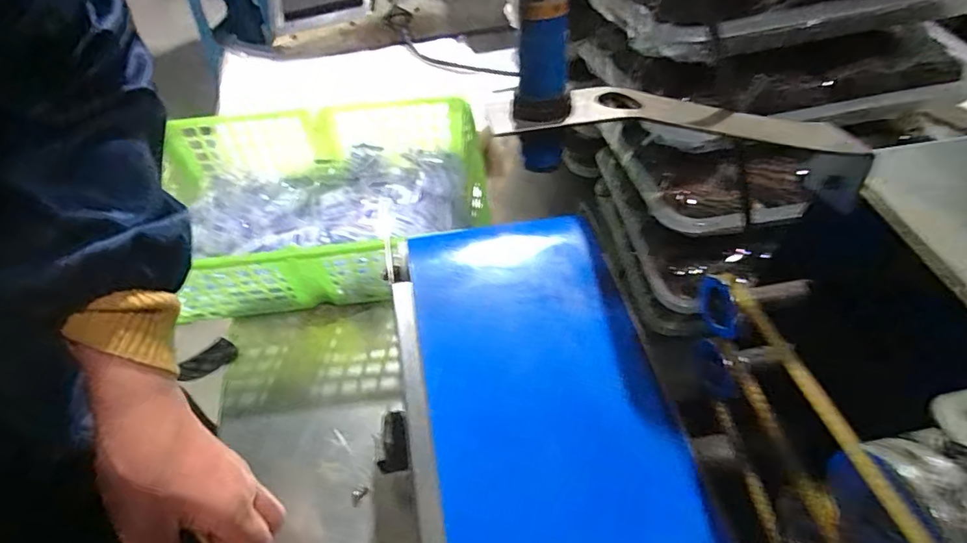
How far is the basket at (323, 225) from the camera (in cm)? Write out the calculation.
Endpoints: (167, 190), (484, 157)
Real size ≈ 33.1 cm
Size in pixels = sqrt((484 - 167)^2 + (190 - 157)^2) = 319 px
Focal length ≈ 510 px
Distance = focal length * real size / size in pixels = 510 * 33.1 / 319 = 52.9 cm
